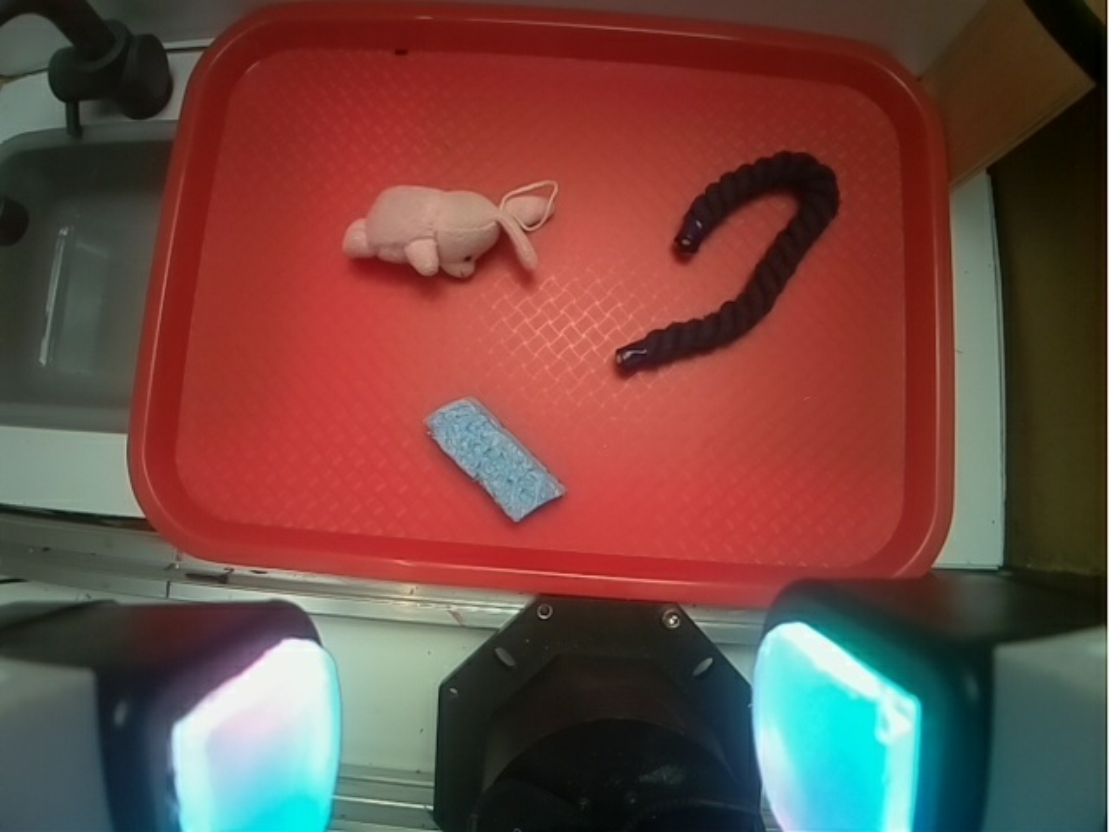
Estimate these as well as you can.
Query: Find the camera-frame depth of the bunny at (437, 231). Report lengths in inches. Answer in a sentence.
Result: From where the picture was taken, the bunny at (437, 231) is about 11 in away.
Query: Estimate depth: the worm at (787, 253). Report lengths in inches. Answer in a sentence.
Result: The distance between the lens and the worm at (787, 253) is 11 in.
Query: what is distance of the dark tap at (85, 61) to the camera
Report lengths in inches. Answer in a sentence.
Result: Looking through the camera, the dark tap at (85, 61) is about 12 in away.
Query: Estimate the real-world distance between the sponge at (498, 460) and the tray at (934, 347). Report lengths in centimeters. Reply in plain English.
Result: Straight-line distance, the sponge at (498, 460) to the tray at (934, 347): 23 cm.
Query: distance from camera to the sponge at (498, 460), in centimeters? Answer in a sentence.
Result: From where the picture was taken, the sponge at (498, 460) is about 28 cm away.
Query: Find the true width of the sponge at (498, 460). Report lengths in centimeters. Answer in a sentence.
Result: The physical width of the sponge at (498, 460) comes out to 3 cm.
